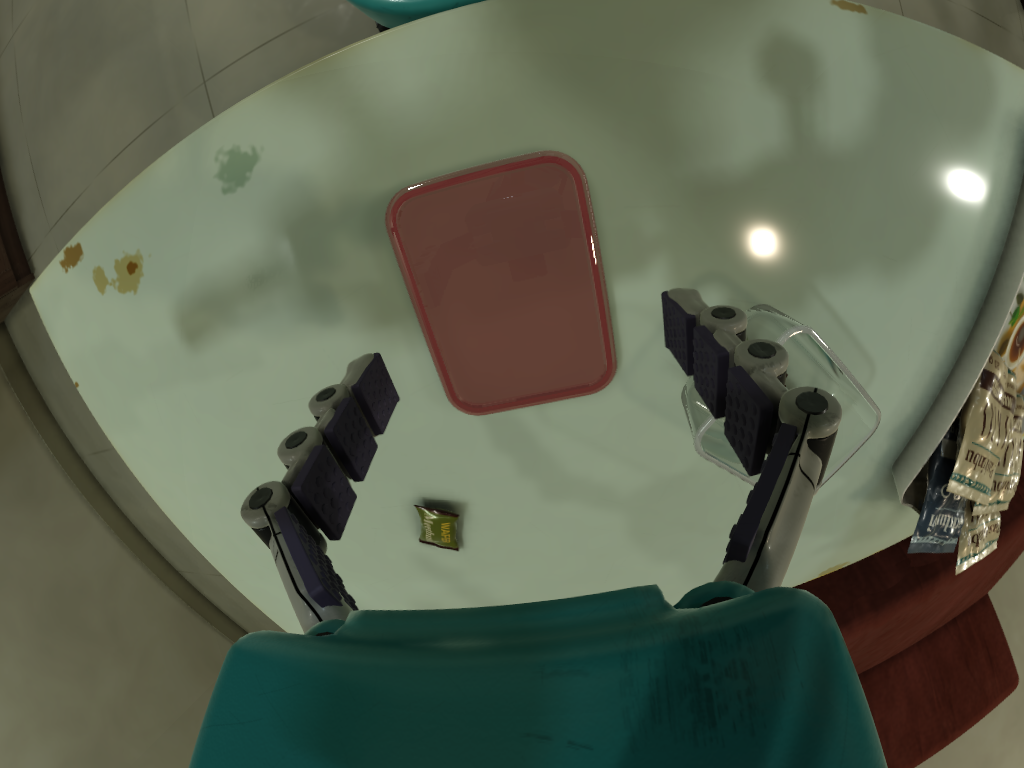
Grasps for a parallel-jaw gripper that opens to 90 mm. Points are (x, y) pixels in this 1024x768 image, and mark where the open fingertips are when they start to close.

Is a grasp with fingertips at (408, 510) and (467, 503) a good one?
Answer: Yes

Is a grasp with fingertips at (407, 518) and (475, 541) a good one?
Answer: Yes

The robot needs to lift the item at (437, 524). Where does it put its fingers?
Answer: [[396, 516], [482, 527]]

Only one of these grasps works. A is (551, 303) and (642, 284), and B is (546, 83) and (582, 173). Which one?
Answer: A

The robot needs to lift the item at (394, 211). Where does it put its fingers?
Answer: [[537, 296], [649, 289]]

